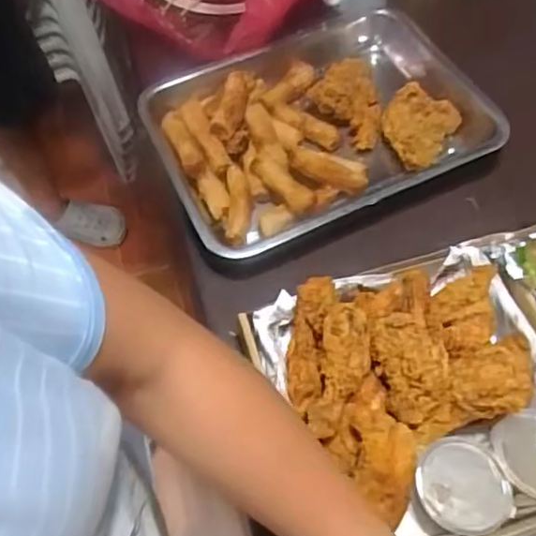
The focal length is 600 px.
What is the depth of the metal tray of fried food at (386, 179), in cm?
68.8
